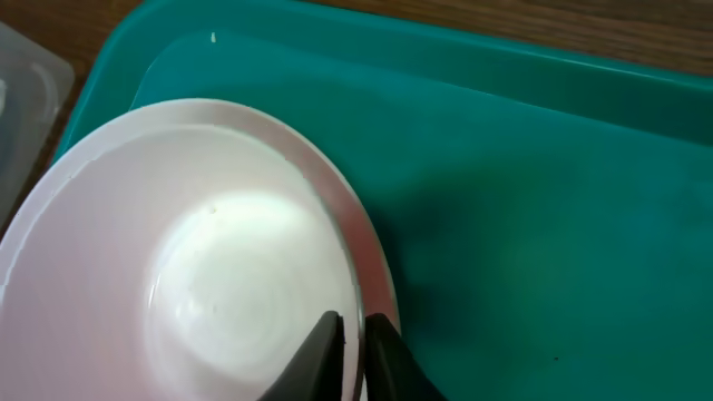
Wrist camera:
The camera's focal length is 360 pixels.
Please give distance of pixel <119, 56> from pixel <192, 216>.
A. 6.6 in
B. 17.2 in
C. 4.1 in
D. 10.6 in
C
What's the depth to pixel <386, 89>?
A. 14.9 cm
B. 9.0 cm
A
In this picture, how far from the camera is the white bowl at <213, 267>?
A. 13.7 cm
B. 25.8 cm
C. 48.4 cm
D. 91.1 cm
A
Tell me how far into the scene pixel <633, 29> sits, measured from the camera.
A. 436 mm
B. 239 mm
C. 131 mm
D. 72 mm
C
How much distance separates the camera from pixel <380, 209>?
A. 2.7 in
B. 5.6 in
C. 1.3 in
B
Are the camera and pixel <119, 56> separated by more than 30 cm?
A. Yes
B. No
B
